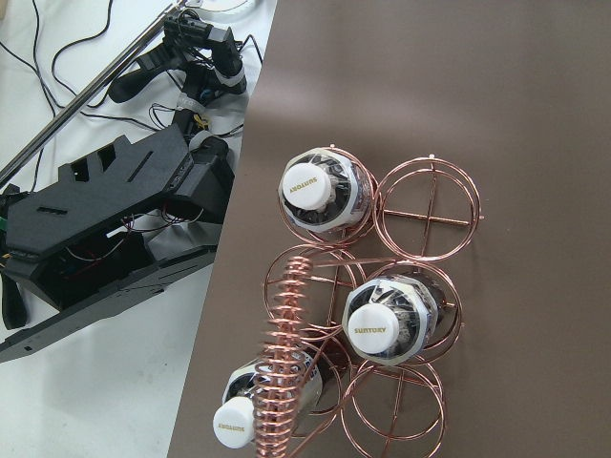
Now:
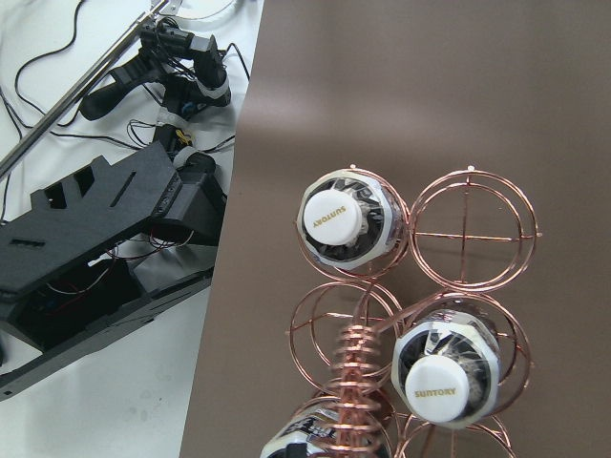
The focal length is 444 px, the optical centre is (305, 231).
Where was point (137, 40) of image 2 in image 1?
[163, 30]
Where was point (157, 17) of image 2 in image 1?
[182, 9]
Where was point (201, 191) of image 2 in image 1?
[211, 171]
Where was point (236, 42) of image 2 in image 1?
[253, 34]
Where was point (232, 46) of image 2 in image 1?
[250, 37]
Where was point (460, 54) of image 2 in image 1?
[458, 52]
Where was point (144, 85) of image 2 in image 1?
[168, 72]
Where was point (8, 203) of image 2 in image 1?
[39, 176]
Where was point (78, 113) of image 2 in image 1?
[107, 95]
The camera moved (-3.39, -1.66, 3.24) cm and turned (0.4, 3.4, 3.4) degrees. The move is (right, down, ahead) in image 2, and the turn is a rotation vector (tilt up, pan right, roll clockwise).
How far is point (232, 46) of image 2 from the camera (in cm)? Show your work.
Same point in image 1: (250, 37)
Lens distortion: small
Corrected for the turn = (250, 37) rotated by (-0.4, -3.4, -3.4) degrees = (212, 43)
Shift in x = 212 - 232 = -20 px
Pixels from centre = 212 - 305 = -93 px
Depth = (focal length · move right - pixels from centre · move ahead) / shift = (444 · (-3.39) - (-93) · 3.24) / (-20) = (-1505.16 - (-301.32)) / (-20) = -1203.84 / (-20) = 60.2 cm
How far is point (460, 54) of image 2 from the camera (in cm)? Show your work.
Same point in image 1: (458, 52)
Lens distortion: small
Corrected for the turn = (458, 52) rotated by (-0.4, -3.4, -3.4) degrees = (418, 51)
Shift in x = 418 - 460 = -42 px
Pixels from centre = 418 - 305 = 113 px
Depth = (focal length · move right - pixels from centre · move ahead) / shift = (444 · (-3.39) - 113 · 3.24) / (-42) = (-1505.16 - 366.12) / (-42) = -1871.28 / (-42) = 44.6 cm
